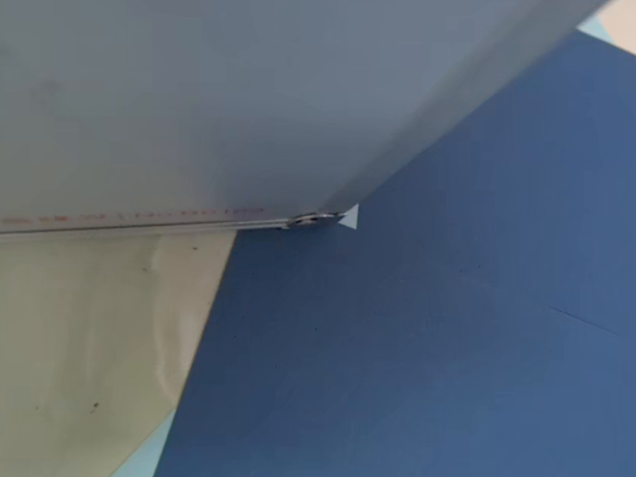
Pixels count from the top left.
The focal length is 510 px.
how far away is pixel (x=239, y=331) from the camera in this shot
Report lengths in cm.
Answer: Maybe 13.4 cm.
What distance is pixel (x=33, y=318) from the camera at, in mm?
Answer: About 126 mm from the camera.
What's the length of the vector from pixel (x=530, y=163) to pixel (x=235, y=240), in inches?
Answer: Just about 3.8 in.
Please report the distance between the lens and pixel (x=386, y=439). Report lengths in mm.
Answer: I'd say 137 mm.
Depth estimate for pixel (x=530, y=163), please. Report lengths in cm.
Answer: Around 16.3 cm.
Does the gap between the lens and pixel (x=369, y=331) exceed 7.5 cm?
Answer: yep
